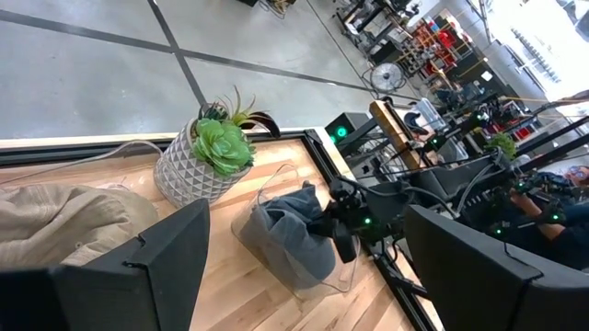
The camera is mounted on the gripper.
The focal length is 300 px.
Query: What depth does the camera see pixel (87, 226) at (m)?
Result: 0.341 m
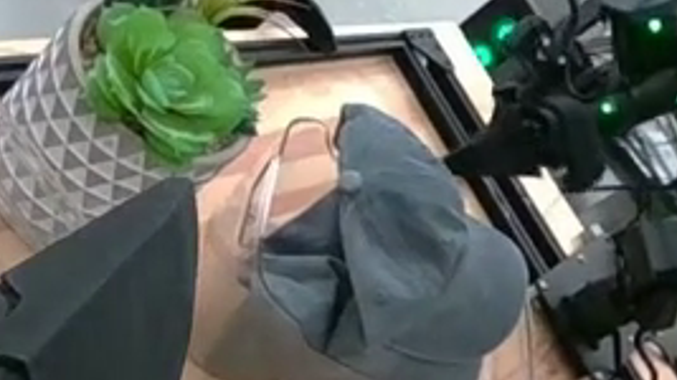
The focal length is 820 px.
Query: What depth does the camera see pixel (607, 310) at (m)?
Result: 0.858 m
